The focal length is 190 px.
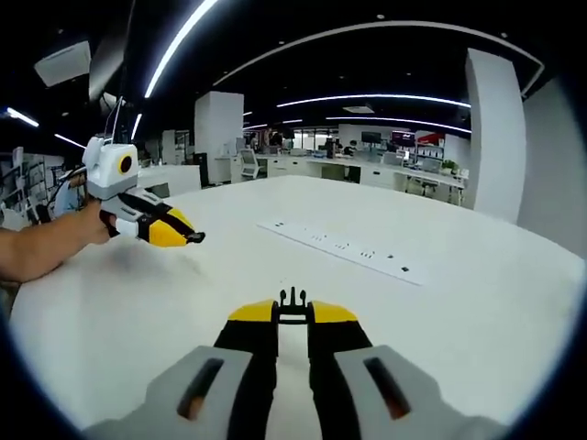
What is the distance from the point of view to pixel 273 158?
9.887 ft

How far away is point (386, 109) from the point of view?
4.143m

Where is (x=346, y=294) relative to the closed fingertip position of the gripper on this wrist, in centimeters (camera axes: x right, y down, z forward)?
(4.5, 2.3, 5.8)

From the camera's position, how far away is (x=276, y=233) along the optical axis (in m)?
0.327

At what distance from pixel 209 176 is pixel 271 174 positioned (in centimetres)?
205.4

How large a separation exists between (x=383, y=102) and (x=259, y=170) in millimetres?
3652

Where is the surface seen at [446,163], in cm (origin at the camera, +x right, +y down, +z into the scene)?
(332.8, -122.1, 306.4)

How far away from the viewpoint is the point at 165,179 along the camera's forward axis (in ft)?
5.434

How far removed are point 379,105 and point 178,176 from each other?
5.019 m

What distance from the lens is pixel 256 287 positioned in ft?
0.651

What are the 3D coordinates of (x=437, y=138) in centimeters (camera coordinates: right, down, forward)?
(383.6, -214.2, 368.1)

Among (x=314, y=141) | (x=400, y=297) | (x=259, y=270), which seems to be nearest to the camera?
(x=400, y=297)

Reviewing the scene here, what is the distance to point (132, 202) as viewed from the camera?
20.1 centimetres

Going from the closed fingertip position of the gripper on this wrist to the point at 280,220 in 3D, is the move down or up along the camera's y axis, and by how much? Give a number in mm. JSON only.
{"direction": "up", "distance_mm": 54}

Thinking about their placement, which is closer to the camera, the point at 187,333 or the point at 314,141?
the point at 187,333

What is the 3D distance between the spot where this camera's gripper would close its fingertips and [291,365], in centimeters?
5.6

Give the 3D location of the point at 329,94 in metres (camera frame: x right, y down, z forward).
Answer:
(0.936, -3.160, 4.069)

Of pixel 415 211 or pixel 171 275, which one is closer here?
pixel 171 275

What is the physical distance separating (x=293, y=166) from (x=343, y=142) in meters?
2.808

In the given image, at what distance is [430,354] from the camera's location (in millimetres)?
99

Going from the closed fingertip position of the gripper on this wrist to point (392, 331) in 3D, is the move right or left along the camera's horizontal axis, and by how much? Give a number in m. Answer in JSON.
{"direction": "right", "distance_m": 0.077}

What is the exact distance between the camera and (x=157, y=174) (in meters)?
1.581

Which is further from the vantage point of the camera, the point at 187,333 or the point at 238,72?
the point at 238,72

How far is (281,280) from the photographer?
212 mm

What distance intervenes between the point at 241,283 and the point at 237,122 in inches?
194.94

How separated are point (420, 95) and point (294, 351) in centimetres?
478.0

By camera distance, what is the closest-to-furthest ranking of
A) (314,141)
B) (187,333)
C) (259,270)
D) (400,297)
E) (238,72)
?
(187,333) < (400,297) < (259,270) < (238,72) < (314,141)
